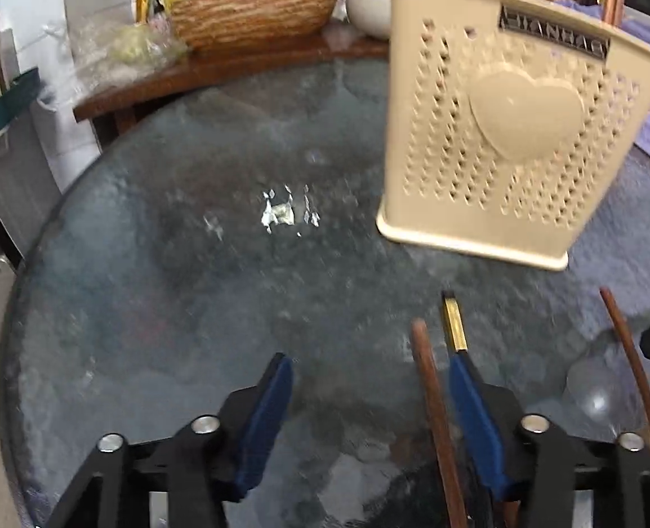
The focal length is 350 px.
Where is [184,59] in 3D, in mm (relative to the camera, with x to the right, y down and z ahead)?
(-314, -428, 600)

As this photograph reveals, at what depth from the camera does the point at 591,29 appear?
8.6 cm

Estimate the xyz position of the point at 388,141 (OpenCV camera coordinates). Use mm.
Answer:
(32, -65, 173)

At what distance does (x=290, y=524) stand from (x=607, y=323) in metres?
0.21

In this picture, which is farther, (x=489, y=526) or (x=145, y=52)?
(x=145, y=52)

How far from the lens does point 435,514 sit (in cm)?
11.0

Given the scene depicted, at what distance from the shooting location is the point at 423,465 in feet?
0.41

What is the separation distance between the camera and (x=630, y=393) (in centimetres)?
12.9

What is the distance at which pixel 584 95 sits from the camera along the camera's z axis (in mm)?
110

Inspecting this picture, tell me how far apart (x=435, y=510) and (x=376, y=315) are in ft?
0.34

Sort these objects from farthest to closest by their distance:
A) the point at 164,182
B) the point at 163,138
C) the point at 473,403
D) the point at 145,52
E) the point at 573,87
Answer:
the point at 145,52, the point at 163,138, the point at 164,182, the point at 573,87, the point at 473,403

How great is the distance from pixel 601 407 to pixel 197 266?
0.25 meters

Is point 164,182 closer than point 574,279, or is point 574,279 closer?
point 574,279

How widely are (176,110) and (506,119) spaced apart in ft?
1.36

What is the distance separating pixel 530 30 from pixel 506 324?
15.1cm

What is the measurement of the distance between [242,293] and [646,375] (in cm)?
25.4

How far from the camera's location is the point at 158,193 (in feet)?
0.89

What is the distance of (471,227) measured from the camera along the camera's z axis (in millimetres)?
194

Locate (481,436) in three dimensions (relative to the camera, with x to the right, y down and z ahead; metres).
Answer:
(0.039, 0.045, 0.075)

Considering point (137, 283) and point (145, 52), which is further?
point (145, 52)

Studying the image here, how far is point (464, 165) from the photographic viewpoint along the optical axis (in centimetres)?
16.6

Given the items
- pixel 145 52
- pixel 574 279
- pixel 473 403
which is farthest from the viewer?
pixel 145 52

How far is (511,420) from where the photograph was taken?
0.07 metres
